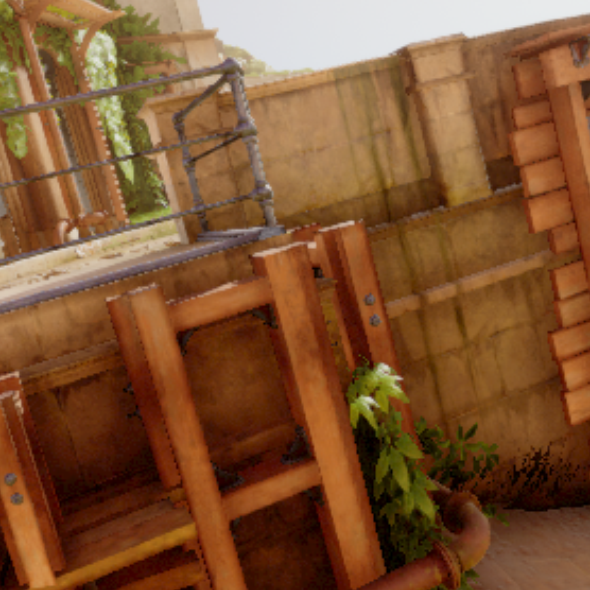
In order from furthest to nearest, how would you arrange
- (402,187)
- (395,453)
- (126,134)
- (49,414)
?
(126,134) > (402,187) > (395,453) > (49,414)

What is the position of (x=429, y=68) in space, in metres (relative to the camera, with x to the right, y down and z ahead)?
(1.21, -2.05, 6.07)

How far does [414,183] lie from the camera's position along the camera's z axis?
6222 mm

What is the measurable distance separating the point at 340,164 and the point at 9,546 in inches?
165

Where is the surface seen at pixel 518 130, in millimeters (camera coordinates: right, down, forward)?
(2054, -1534, 6264)

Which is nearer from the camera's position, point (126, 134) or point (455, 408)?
point (455, 408)

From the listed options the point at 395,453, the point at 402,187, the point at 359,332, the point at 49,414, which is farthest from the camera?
the point at 402,187

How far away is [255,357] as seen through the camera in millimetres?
3730

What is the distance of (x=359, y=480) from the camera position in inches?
147

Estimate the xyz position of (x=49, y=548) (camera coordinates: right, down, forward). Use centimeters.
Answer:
(-100, 102, 279)

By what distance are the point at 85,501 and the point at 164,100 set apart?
10.4 ft

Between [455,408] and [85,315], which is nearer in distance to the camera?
[85,315]

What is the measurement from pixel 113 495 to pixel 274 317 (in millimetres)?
1196

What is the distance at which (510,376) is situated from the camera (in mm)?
6599

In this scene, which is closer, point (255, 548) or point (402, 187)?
point (255, 548)

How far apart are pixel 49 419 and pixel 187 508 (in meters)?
0.82

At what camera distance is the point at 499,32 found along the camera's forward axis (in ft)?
20.8

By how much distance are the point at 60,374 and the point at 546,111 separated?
5.10 m

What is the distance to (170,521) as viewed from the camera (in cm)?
300

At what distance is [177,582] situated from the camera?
330 centimetres

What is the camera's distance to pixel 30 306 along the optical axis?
3.40 m

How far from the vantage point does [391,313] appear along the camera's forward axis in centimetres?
600

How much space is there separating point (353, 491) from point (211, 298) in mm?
1278
